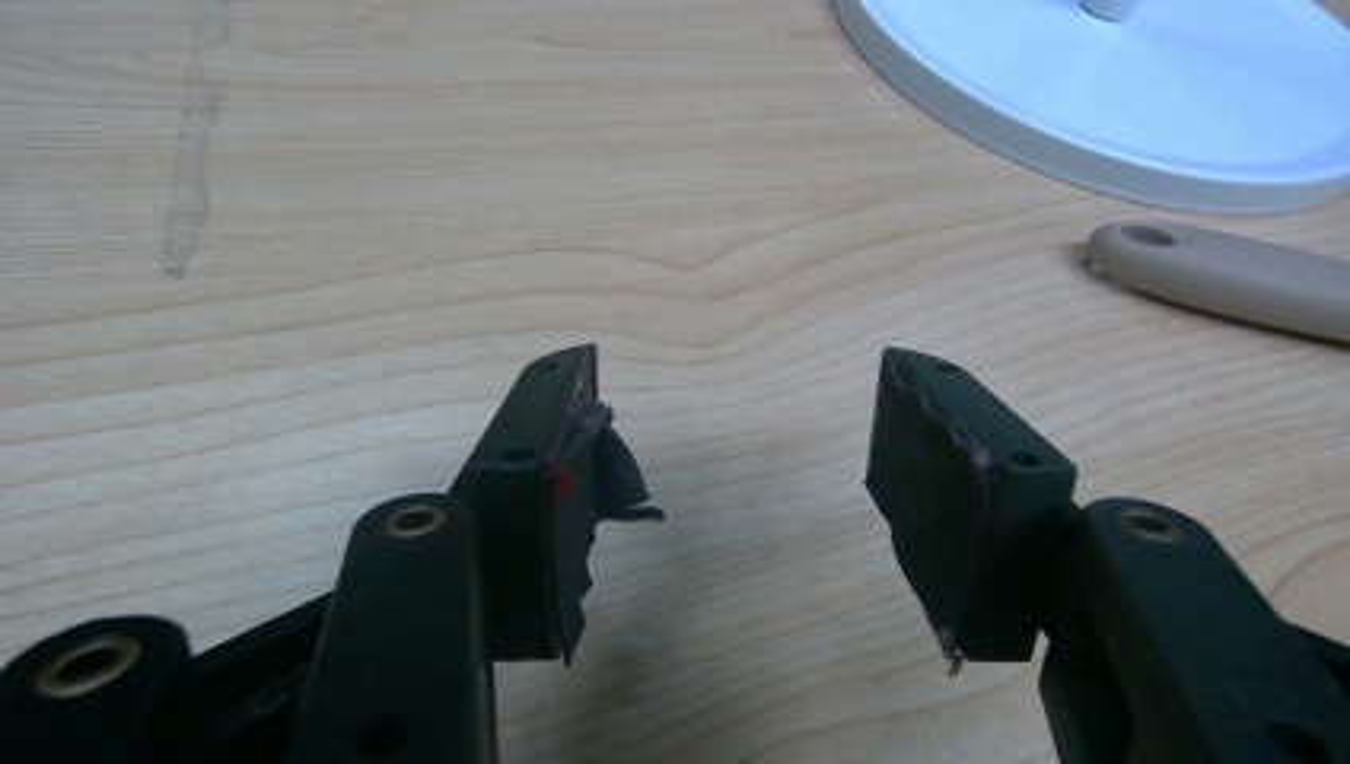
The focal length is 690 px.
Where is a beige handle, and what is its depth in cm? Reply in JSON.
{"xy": [1259, 281], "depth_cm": 17.7}
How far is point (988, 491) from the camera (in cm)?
7.3
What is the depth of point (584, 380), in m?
0.098
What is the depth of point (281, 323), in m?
0.156
